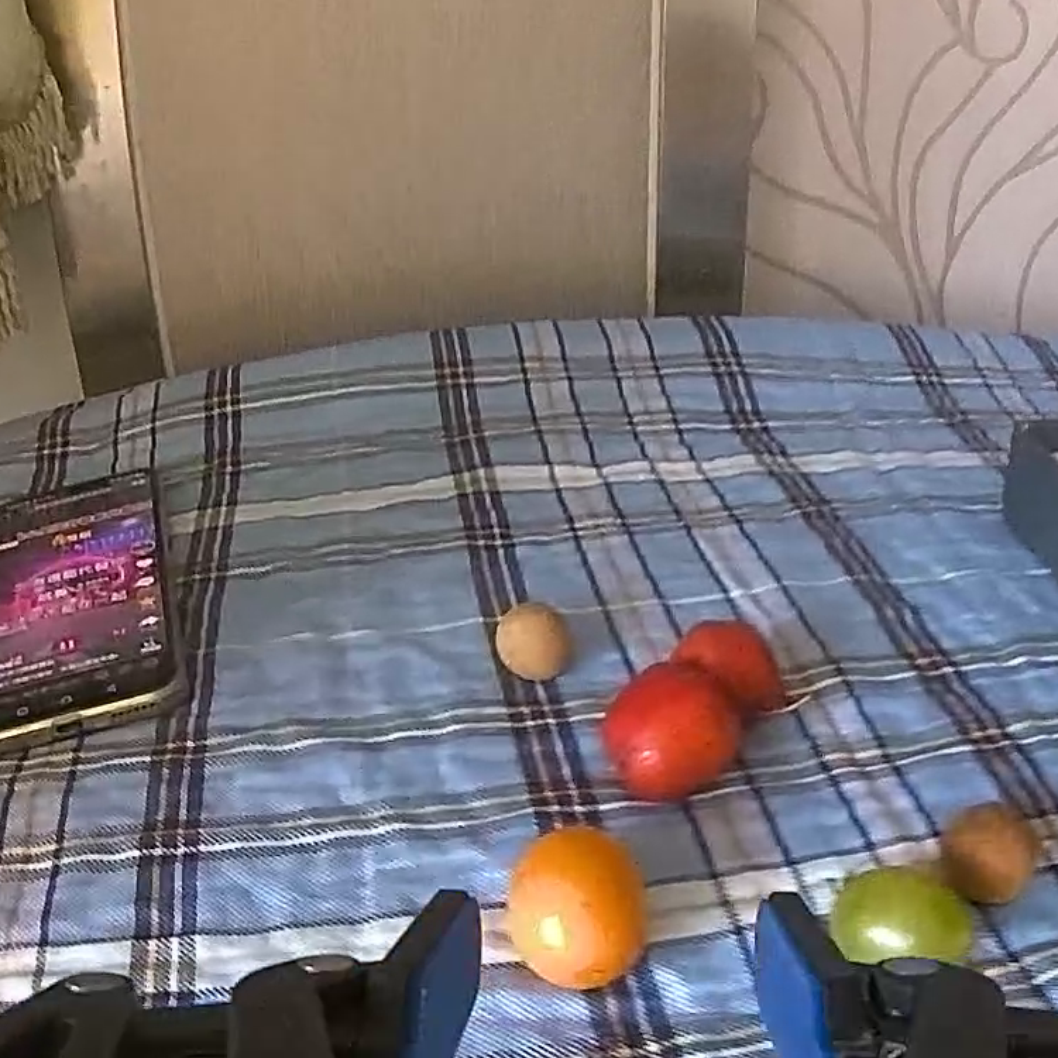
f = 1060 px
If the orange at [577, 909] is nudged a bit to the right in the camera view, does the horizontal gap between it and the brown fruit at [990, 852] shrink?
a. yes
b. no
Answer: a
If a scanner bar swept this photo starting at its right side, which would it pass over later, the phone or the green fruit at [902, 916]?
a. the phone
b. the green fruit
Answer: a
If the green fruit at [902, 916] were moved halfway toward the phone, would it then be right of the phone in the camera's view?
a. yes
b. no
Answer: a
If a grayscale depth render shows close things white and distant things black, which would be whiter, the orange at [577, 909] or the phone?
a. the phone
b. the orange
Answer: b
